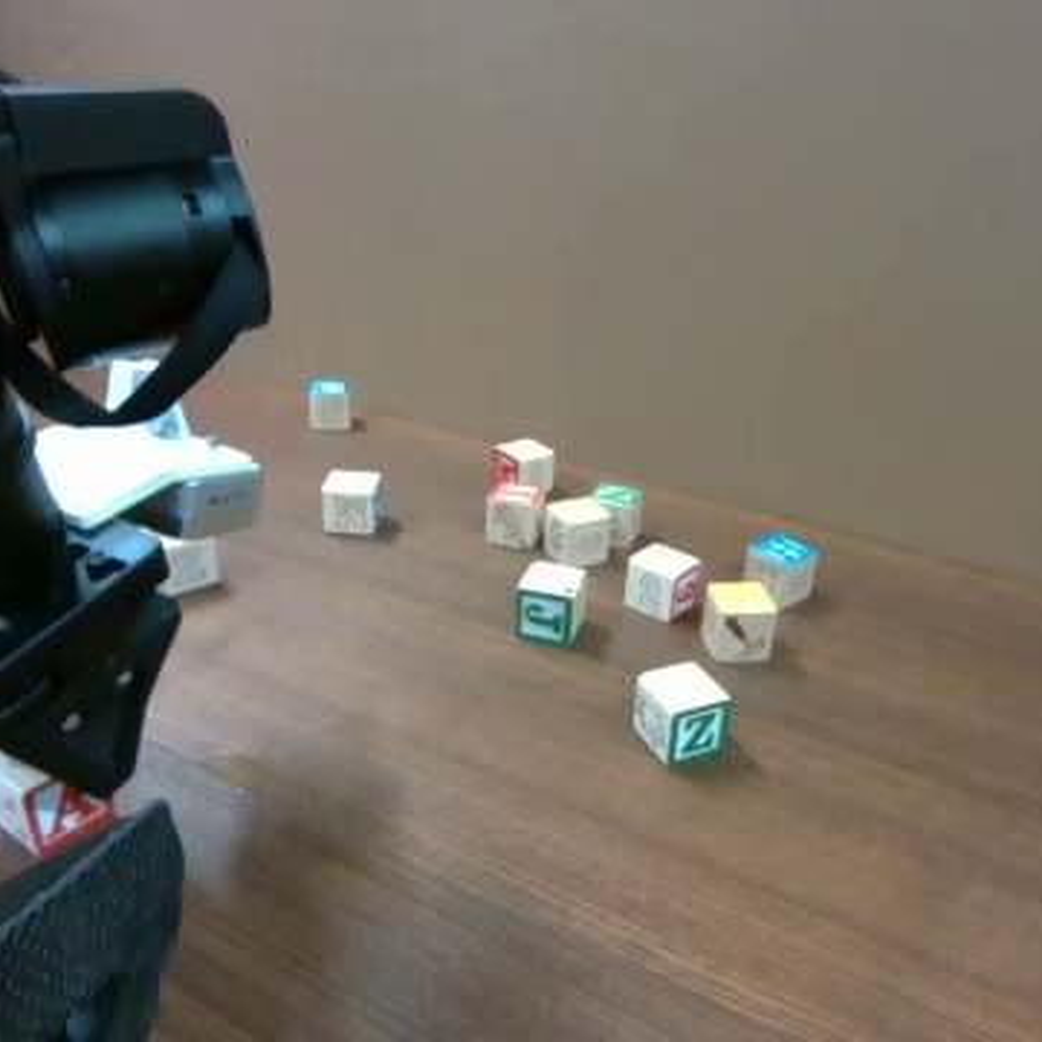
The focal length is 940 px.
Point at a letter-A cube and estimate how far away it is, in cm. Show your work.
Location: (551, 589)
Opposite edges: (543, 644), (556, 567)
Apparent span = √((556 - 543)² + (644 - 567)²) = 78 px
True span ≈ 4.0 cm
Depth = focal length × true span / apparent span = 940 × 4.0 / 78 = 48.2 cm
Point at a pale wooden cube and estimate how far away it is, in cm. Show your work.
Location: (681, 710)
Opposite edges: (683, 664), (683, 765)
Apparent span = 765 - 664 = 101 px
True span ≈ 4.3 cm
Depth = focal length × true span / apparent span = 940 × 4.3 / 101 = 40.0 cm
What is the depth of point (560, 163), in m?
0.639
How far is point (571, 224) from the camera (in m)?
0.652
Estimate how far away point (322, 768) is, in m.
0.379
